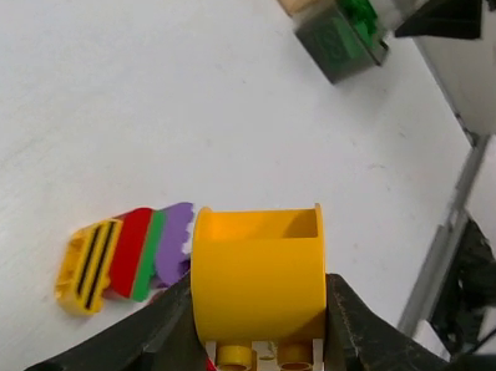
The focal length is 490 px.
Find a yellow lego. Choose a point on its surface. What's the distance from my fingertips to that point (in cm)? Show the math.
Where the fingertips would meet: pixel (265, 282), depth: about 14.9 cm
Yellow lego: pixel (81, 284), depth: about 29.7 cm
Ahead = object depth - fingertip depth = 29.7 - 14.9 = 14.8 cm
Right of the fingertips: about -11.8 cm
Down from the fingertips: about 1.8 cm
Total distance = sqrt(ahead^2 + right^2 + down^2) = sqrt(14.8^2 + (-11.8)^2 + 1.8^2) = 19.0 cm
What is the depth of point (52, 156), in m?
0.327
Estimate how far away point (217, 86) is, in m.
0.433
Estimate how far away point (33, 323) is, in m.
0.303
